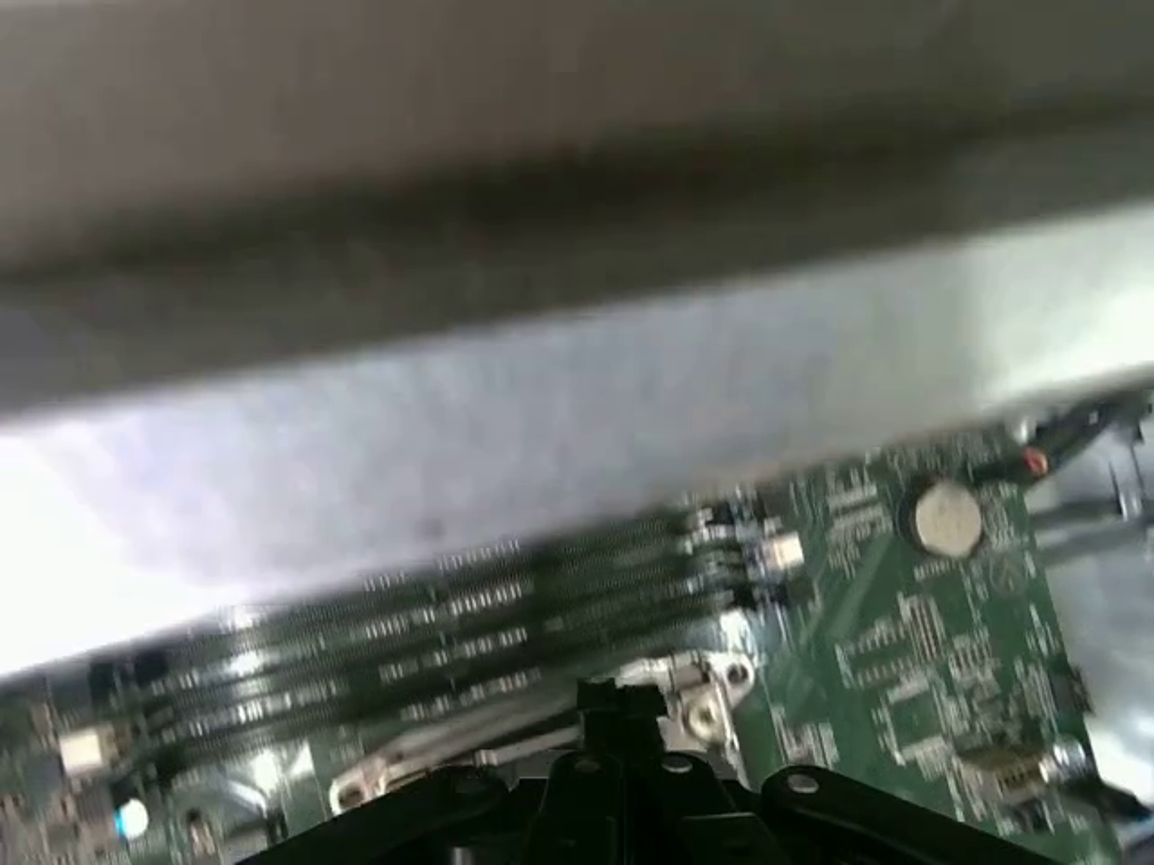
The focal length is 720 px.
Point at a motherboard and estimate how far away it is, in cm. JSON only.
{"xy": [875, 581], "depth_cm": 19.0}
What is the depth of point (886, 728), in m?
0.186
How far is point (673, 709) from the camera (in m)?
0.171
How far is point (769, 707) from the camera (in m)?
0.181
